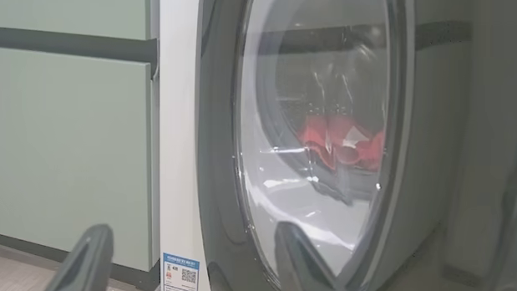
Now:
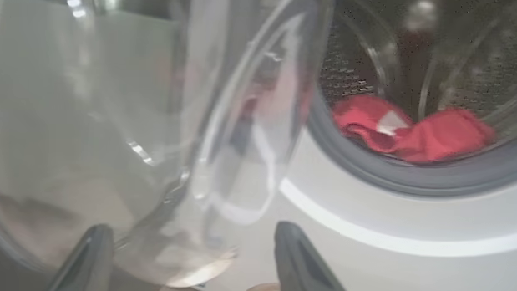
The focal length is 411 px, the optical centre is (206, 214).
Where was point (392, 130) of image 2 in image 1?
[354, 144]
